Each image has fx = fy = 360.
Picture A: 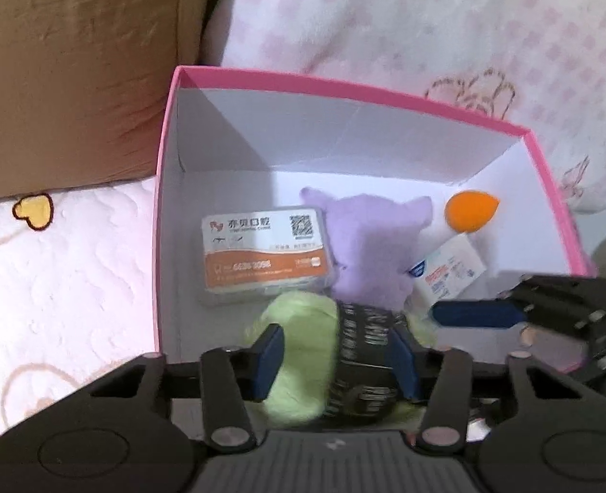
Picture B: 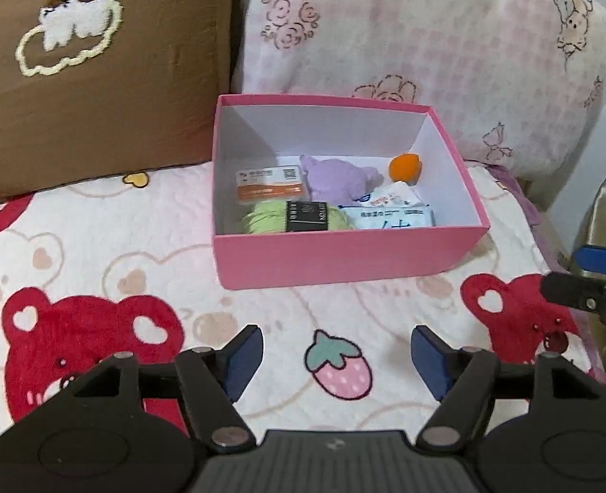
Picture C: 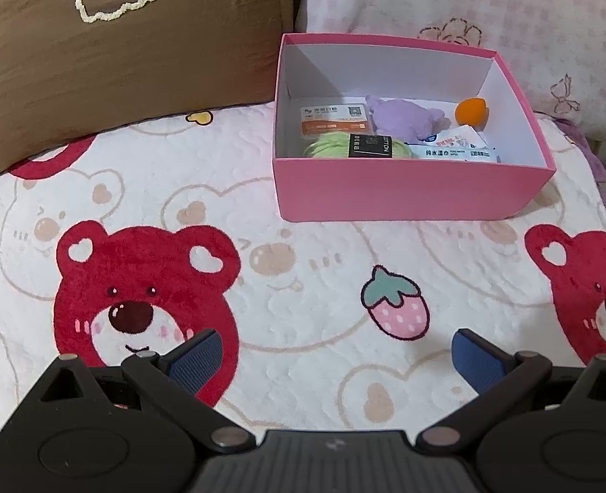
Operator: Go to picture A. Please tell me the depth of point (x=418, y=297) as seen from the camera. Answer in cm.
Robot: It's about 26.8 cm away.
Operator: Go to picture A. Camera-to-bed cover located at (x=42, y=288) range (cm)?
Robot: Close to 20.5 cm.
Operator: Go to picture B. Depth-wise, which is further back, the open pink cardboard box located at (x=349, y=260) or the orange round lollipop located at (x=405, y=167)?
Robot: That's the orange round lollipop.
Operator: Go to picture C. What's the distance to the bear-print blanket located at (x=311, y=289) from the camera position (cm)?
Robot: Roughly 36.2 cm from the viewpoint.
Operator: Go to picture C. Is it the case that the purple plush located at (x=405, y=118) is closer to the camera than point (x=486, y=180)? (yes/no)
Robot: no
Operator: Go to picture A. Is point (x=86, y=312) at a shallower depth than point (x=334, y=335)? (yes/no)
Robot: no
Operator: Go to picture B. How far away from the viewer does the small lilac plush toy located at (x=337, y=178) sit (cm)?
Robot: 44.8 cm, roughly.
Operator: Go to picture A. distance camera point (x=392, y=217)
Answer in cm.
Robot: I'd estimate 26.7 cm.
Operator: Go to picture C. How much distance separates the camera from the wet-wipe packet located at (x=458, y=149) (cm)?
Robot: 38.2 cm from the camera.
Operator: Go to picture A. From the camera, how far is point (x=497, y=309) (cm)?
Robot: About 18.7 cm from the camera.
